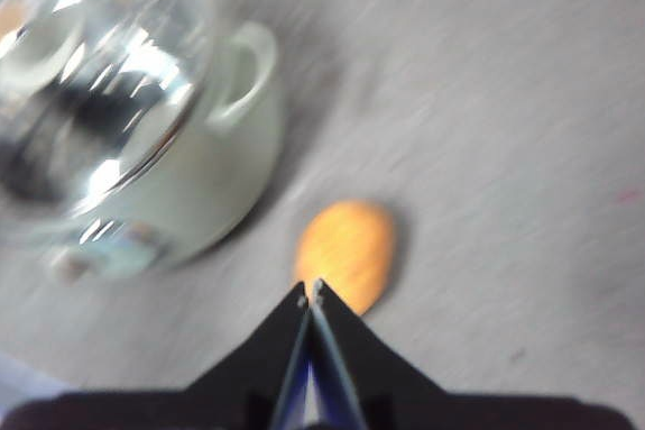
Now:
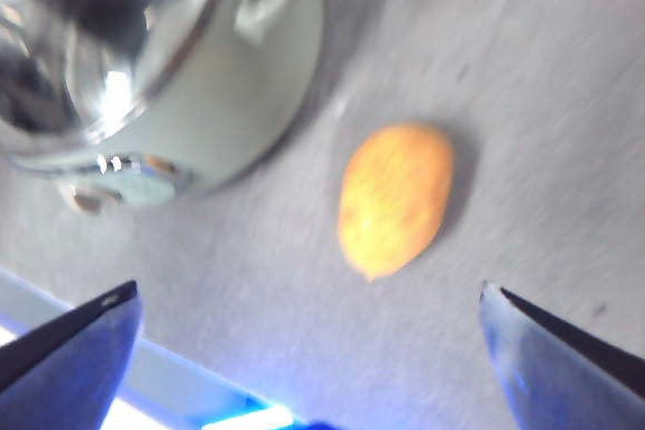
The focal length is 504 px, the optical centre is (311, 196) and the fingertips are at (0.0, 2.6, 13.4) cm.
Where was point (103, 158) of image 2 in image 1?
[95, 223]
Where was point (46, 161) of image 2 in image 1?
[39, 228]
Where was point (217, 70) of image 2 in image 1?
[194, 156]
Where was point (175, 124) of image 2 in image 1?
[158, 197]
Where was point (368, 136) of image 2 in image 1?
[320, 215]
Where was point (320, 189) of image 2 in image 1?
[280, 261]
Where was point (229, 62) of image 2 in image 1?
[204, 151]
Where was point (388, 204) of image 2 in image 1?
[337, 263]
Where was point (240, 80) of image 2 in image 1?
[212, 165]
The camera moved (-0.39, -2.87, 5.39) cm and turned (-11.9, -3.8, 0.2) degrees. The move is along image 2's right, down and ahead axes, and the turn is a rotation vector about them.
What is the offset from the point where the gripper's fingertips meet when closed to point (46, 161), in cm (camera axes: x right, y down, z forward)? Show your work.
In image 1: (39, 228)
Lens distortion: small
Corrected for the turn = (39, 228) rotated by (11.9, 3.8, -0.2) degrees = (79, 124)
Disparity in y = 124 − 161 = -37 px
Pixels from centre = 124 − 196 = -72 px
Depth = (focal length × move down − pixels from centre × move ahead) ÷ disparity = (504 × (-2.87) − (-72) × 5.39) ÷ (-37) = (-1446.48 − (-388.08)) ÷ (-37) = -1058.4 ÷ (-37) = 28.6 cm
Right of the camera = (x − centre x) × depth ÷ focal length = (46 − 311) × 28.6 ÷ 504 = -15.0 cm
Down from the camera = (y − centre y) × depth ÷ focal length = (161 − 196) × 28.6 ÷ 504 = -2.0 cm
Offset = (right, down, depth) − fingertips = (-15.0, -2.0, 28.6) − (0.0, 2.6, 13.4) = (-15.0, -4.6, 15.2) cm
Is that point where the fingertips would close? no
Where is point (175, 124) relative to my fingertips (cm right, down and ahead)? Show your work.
In image 1: (158, 197)
Lens distortion: small
Corrected for the turn = (158, 197) rotated by (11.9, 3.8, -0.2) degrees = (191, 92)
Disparity in y = 92 − 124 = -32 px
Pixels from centre = 92 − 196 = -104 px
Depth = (focal length × move down − pixels from centre × move ahead) ÷ disparity = (504 × (-2.87) − (-104) × 5.39) ÷ (-32) = (-1446.48 − (-560.56)) ÷ (-32) = -885.92 ÷ (-32) = 27.7 cm
Right of the camera = (x − centre x) × depth ÷ focal length = (175 − 311) × 27.7 ÷ 504 = -7.5 cm
Down from the camera = (y − centre y) × depth ÷ focal length = (124 − 196) × 27.7 ÷ 504 = -4.0 cm
Offset = (right, down, depth) − fingertips = (-7.5, -4.0, 27.7) − (0.0, 2.6, 13.4) = (-7.5, -6.6, 14.3) cm
Is that point where the fingertips would close? no
